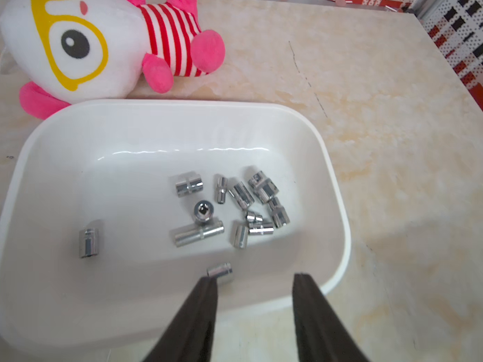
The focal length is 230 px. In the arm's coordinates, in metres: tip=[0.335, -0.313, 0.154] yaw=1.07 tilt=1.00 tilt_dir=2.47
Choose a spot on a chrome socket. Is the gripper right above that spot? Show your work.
Chrome socket: pixel (239, 192)
Where the gripper would land: (214, 291)
Gap right in the picture: about 0.017 m
Gap up in the picture: about 0.085 m
Picture right, in the arm's axes = (cos(yaw), sin(yaw)) = (cos(1.07), sin(1.07)) = (0.480, 0.877)
Picture up, in the arm's axes = (-sin(yaw), cos(yaw)) = (-0.877, 0.480)
Move = gap right * picture right + gap up * picture up = 0.017 * (0.480, 0.877) + 0.085 * (-0.877, 0.480) = (-0.066, 0.056) m
Goal = tip + move = (0.335, -0.313) + (-0.066, 0.056) = (0.269, -0.257) m
Length of the move = sqrt((-0.066)^2 + 0.056^2) = 0.087 m
Lined up (within 0.02 m)? 0.087 >= 0.02, so no
